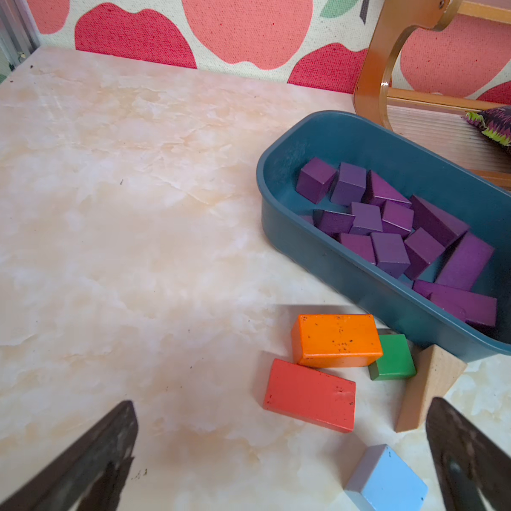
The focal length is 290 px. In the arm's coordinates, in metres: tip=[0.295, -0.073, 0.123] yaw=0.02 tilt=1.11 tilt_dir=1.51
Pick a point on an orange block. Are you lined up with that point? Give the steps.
Orange block: pixel (332, 339)
Spot straight below the gripper: (251, 443)
Error right in the picture ≈ 0.052 m
Error up in the picture ≈ 0.056 m
Picture right, in the arm's axes = (cos(yaw), sin(yaw)) = (cos(0.02), sin(0.02)) = (1.000, 0.020)
Picture up, in the arm's axes = (-sin(yaw), cos(yaw)) = (-0.020, 1.000)
Move = error right × picture right + error up × picture up = 0.052 × (1.000, 0.020) + 0.056 × (-0.020, 1.000) = (0.051, 0.057) m
Target = tip + move = (0.295, -0.073) + (0.051, 0.057) = (0.346, -0.016) m
Distance to move = √(0.051² + 0.057²) = 0.076 m
Lined up (within 0.02 m)? 0.076 ≥ 0.02, so no
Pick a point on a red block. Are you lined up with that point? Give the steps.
Red block: pixel (307, 394)
Spot straight below the gripper: (251, 443)
Error right in the picture ≈ 0.034 m
Error up in the picture ≈ 0.024 m
Picture right, in the arm's axes = (cos(yaw), sin(yaw)) = (cos(0.02), sin(0.02)) = (1.000, 0.020)
Picture up, in the arm's axes = (-sin(yaw), cos(yaw)) = (-0.020, 1.000)
Move = error right × picture right + error up × picture up = 0.034 × (1.000, 0.020) + 0.024 × (-0.020, 1.000) = (0.034, 0.025) m
Target = tip + move = (0.295, -0.073) + (0.034, 0.025) = (0.329, -0.048) m
Distance to move = √(0.034² + 0.025²) = 0.042 m
Lined up (within 0.02 m)? 0.042 ≥ 0.02, so no
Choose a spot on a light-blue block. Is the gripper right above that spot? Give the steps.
Light-blue block: pixel (383, 486)
Spot straight below the gripper: (251, 443)
Error right in the picture ≈ 0.073 m
Error up in the picture ≈ -0.021 m
Picture right, in the arm's axes = (cos(yaw), sin(yaw)) = (cos(0.02), sin(0.02)) = (1.000, 0.020)
Picture up, in the arm's axes = (-sin(yaw), cos(yaw)) = (-0.020, 1.000)
Move = error right × picture right + error up × picture up = 0.073 × (1.000, 0.020) + (-0.021) × (-0.020, 1.000) = (0.073, -0.020) m
Target = tip + move = (0.295, -0.073) + (0.073, -0.020) = (0.368, -0.093) m
Distance to move = √(0.073² + (-0.020)²) = 0.076 m
Lined up (within 0.02 m)? 0.076 ≥ 0.02, so no
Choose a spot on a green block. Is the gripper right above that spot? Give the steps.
Green block: pixel (395, 366)
Spot straight below the gripper: (251, 443)
Error right in the picture ≈ 0.102 m
Error up in the picture ≈ 0.044 m
Picture right, in the arm's axes = (cos(yaw), sin(yaw)) = (cos(0.02), sin(0.02)) = (1.000, 0.020)
Picture up, in the arm's axes = (-sin(yaw), cos(yaw)) = (-0.020, 1.000)
Move = error right × picture right + error up × picture up = 0.102 × (1.000, 0.020) + 0.044 × (-0.020, 1.000) = (0.101, 0.046) m
Target = tip + move = (0.295, -0.073) + (0.101, 0.046) = (0.396, -0.027) m
Distance to move = √(0.101² + 0.046²) = 0.111 m
Lined up (within 0.02 m)? 0.111 ≥ 0.02, so no
